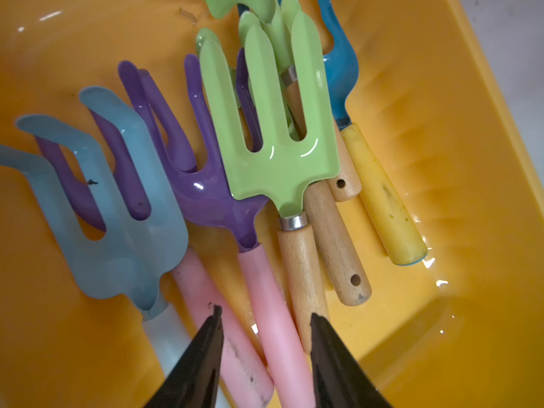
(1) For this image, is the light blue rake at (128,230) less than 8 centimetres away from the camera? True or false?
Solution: false
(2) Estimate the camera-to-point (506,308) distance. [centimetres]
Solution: 15.6 centimetres
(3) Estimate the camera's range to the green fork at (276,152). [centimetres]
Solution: 13.4 centimetres
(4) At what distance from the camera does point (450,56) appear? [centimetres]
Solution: 13.0 centimetres
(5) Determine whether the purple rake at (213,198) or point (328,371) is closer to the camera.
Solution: point (328,371)
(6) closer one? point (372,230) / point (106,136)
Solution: point (106,136)
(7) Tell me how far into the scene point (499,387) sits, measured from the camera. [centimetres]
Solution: 14.1 centimetres
